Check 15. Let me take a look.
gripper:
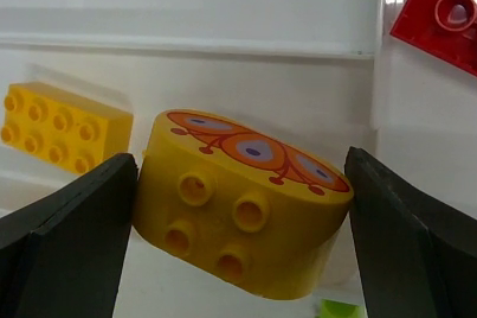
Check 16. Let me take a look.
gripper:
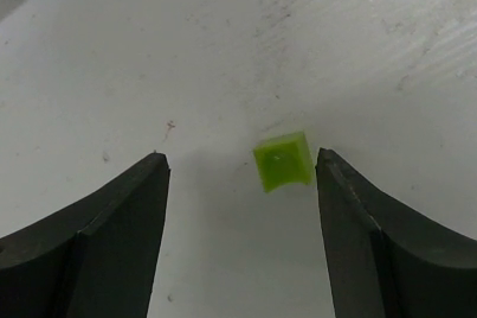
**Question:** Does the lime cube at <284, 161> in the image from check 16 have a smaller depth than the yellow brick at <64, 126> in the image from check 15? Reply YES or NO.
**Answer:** YES.

